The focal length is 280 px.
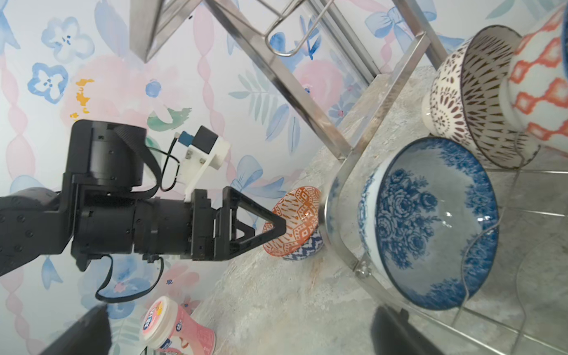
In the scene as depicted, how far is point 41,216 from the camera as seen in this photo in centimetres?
21.5

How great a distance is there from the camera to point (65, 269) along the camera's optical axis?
0.48 m

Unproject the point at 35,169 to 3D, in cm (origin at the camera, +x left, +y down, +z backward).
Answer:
(43.1, -1.2, -42.0)

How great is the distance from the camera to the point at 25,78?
0.39 m

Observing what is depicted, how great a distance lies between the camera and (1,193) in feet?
1.33

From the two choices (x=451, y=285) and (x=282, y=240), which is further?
(x=282, y=240)

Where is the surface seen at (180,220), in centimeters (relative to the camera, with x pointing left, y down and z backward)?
(10.8, 4.1, -27.4)

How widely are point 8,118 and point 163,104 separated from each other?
24.7cm

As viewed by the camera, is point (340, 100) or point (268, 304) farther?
point (340, 100)

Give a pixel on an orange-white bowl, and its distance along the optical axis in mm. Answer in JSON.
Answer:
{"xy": [543, 96], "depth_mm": 201}

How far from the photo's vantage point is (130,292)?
54.5cm

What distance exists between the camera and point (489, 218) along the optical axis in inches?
9.98

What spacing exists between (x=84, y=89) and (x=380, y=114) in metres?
0.47

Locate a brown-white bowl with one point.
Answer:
[467,88]

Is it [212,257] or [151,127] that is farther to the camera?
[151,127]

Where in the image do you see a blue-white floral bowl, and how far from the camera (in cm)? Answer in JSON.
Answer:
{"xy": [432, 220], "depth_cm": 27.7}

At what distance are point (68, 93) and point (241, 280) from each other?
0.43 metres

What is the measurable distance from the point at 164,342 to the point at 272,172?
14.57 inches

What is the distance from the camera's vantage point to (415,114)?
0.48 metres

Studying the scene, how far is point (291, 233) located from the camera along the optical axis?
472mm
